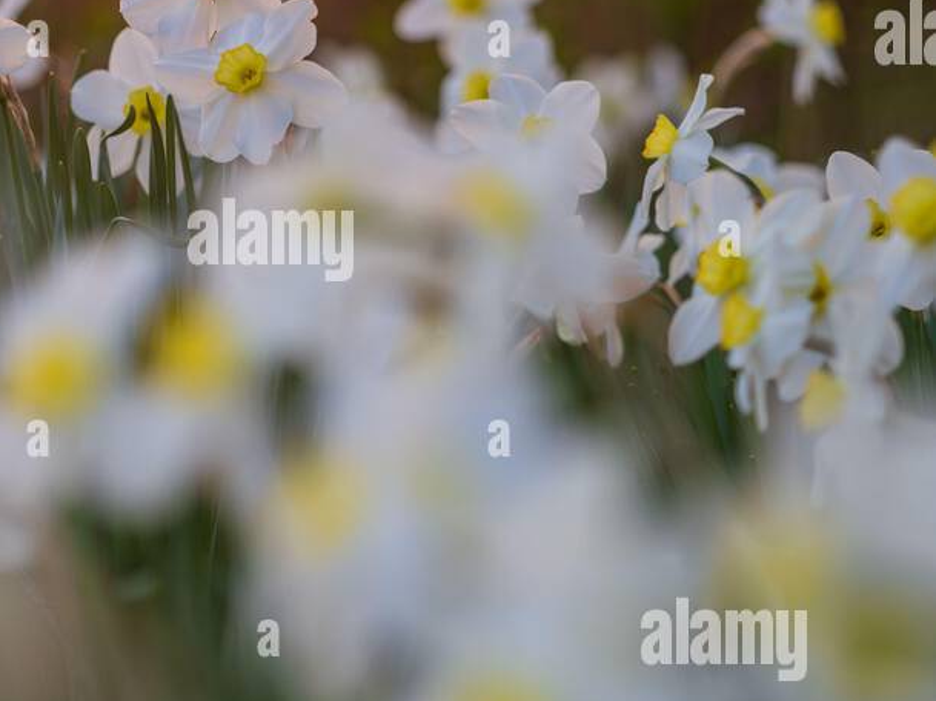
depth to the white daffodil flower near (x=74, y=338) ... 0.818 m.
